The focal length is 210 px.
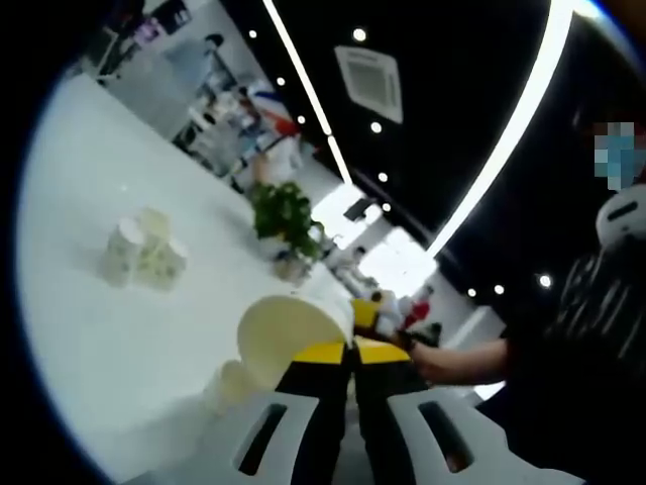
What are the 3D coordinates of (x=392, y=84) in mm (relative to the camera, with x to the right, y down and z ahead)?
(501, -1758, 1776)

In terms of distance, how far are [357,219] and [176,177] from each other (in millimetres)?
1907

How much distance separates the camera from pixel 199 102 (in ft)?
9.315

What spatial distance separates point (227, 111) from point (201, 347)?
4716 mm

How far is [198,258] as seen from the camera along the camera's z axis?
43.3 cm

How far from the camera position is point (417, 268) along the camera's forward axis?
512.0cm

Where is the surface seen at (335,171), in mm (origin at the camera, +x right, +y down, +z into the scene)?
(-292, -2295, 6130)

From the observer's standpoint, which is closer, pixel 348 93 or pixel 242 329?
pixel 242 329

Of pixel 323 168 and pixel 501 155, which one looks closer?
pixel 501 155

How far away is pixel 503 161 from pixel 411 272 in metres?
3.966

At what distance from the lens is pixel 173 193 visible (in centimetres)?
49.4

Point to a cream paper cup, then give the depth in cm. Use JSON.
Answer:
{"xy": [286, 338], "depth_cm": 10.6}

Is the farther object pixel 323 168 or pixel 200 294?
pixel 323 168

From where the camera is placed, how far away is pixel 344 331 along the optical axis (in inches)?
4.34

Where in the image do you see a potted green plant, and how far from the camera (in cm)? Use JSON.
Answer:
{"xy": [288, 224], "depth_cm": 79.2}

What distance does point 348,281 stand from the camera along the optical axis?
3471 mm

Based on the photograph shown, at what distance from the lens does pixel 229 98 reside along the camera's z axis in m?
3.139

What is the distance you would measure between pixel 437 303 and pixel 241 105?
6659 millimetres

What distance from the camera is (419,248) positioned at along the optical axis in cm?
527.9

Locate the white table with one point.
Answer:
(91, 344)
